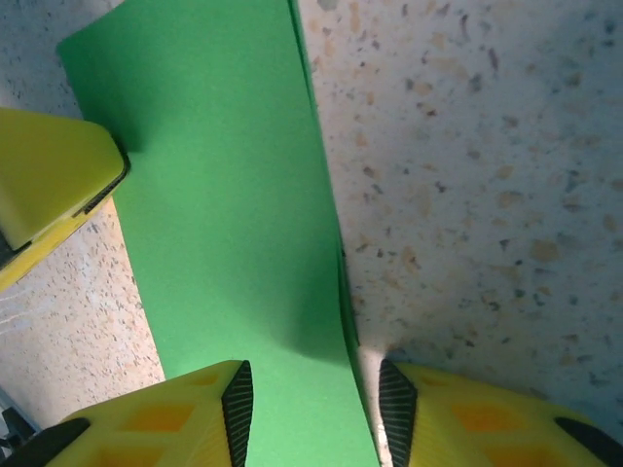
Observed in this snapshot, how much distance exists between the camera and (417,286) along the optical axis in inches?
3.13

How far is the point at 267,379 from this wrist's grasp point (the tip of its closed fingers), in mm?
35

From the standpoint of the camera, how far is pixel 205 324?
133 mm

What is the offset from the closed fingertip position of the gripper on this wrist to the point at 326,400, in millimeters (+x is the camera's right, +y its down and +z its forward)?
(3, 12, 15)

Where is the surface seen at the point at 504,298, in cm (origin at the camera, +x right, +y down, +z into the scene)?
(3.5, 1.1, 6.9)

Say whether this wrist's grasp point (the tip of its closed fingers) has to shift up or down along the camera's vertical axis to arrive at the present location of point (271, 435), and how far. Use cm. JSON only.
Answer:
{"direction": "down", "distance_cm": 3.4}

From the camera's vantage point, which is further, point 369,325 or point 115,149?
point 115,149

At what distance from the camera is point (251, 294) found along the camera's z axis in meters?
0.11

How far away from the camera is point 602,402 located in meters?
0.07

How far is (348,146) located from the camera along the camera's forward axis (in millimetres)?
78

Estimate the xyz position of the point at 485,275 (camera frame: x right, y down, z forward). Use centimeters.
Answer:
(3.2, 0.7, 7.0)

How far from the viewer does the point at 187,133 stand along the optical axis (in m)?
0.11

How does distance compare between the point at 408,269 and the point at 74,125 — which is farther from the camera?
the point at 74,125

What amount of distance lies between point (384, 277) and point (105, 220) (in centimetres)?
12.2

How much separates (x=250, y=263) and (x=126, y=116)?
6.4 cm

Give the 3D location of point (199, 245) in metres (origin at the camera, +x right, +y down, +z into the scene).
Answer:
(-0.036, 0.003, 0.120)

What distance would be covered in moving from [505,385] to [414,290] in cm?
2.5

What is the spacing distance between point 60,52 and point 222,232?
91 mm

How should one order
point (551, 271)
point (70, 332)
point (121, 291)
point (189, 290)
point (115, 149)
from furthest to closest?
point (70, 332), point (121, 291), point (189, 290), point (115, 149), point (551, 271)

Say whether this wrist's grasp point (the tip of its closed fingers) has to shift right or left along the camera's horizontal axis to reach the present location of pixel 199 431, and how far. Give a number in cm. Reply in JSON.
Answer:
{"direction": "left", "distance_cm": 1.9}

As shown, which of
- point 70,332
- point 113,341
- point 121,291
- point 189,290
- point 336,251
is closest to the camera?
point 336,251

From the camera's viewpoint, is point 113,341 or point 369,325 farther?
point 113,341

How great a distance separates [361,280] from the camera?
0.287ft

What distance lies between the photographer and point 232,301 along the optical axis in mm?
119

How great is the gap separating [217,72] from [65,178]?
0.05 metres

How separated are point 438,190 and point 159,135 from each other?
0.09m

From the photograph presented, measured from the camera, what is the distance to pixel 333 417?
0.357 feet
